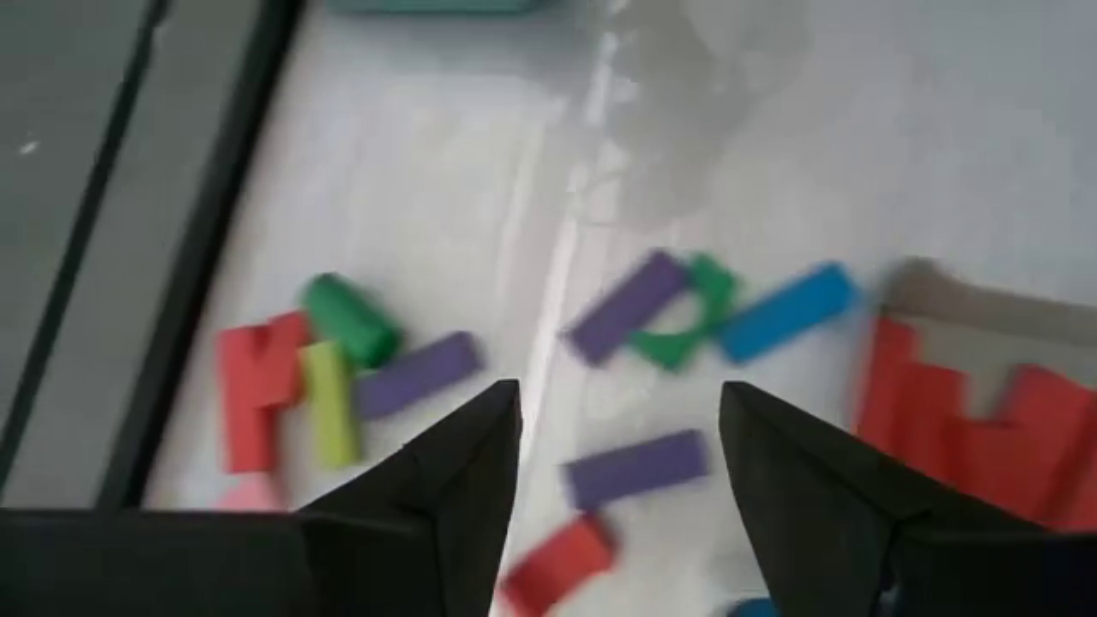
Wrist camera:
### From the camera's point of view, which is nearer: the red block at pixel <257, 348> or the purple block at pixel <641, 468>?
It looks like the purple block is nearer.

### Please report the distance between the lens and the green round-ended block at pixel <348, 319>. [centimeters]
I'd estimate 32.4 cm.

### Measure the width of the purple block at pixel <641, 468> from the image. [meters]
Just about 0.024 m.

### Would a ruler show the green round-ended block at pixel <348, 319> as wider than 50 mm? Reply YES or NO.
NO

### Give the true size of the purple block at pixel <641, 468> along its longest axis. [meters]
I make the purple block at pixel <641, 468> about 0.074 m.

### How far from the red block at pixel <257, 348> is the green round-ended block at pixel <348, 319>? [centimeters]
About 7.2 cm, straight-line.

